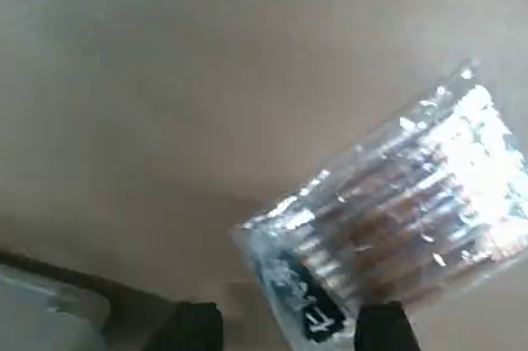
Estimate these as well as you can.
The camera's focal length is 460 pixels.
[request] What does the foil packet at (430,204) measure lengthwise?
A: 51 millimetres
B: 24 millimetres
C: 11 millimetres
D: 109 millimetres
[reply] D
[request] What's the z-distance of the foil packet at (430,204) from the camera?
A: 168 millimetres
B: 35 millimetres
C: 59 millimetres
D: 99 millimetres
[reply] A
